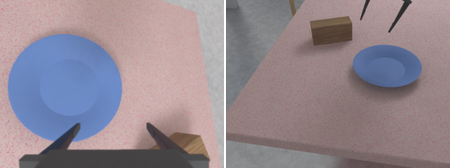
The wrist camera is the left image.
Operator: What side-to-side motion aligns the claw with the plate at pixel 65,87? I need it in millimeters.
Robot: Left: 72 millimeters
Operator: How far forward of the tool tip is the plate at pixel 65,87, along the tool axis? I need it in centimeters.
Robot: 6.7 centimeters
